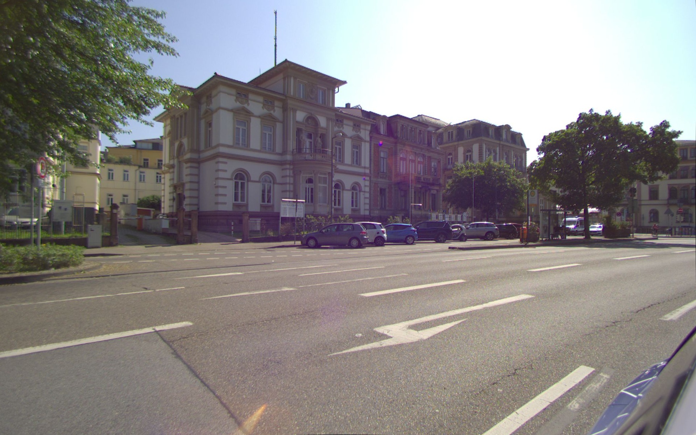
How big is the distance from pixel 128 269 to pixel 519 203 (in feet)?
152

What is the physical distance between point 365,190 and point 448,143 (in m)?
32.5

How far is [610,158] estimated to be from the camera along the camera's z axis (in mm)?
26527

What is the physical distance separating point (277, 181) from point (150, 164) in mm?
52493

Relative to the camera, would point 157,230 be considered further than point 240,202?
No

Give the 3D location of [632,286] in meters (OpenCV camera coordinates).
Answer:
(6.23, 1.51, 7.75)

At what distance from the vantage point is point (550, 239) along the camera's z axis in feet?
89.3

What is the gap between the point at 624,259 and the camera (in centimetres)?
1298

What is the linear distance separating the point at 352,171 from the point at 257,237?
53.6 ft

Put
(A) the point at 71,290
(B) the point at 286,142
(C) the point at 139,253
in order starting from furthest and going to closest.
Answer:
(B) the point at 286,142 → (C) the point at 139,253 → (A) the point at 71,290

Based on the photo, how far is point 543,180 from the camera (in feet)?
101

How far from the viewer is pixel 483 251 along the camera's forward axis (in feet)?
59.2

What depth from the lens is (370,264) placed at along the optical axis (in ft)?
39.9

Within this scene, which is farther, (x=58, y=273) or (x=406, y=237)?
(x=406, y=237)

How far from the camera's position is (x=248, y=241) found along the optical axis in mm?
23187

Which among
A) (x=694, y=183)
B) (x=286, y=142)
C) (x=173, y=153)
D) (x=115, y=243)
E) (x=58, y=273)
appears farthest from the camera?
(x=694, y=183)

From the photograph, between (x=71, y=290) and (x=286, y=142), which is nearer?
(x=71, y=290)

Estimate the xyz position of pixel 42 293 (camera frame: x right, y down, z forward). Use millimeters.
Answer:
(-6100, 1568, 7295)

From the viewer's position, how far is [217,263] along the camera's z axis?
1263 cm

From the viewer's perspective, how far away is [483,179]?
163 feet

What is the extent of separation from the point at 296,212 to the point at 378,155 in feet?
56.1

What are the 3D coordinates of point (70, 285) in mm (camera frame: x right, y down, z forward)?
(-6238, 1592, 8222)

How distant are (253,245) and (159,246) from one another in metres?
5.09
